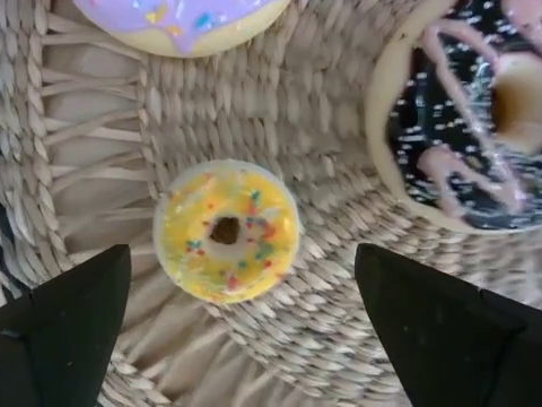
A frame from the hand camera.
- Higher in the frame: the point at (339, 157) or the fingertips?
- The point at (339, 157) is higher in the frame.
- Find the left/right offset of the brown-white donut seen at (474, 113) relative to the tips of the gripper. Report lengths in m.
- Roughly 0.065 m right for the brown-white donut seen at (474, 113).
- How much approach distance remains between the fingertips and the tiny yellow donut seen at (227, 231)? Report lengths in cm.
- Close to 1.5 cm.
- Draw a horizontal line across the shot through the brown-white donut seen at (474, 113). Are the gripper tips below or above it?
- In the shot, the gripper tips are below the brown-white donut seen at (474, 113).
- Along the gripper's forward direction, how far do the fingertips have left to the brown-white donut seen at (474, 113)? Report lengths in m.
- Around 0.013 m to go.
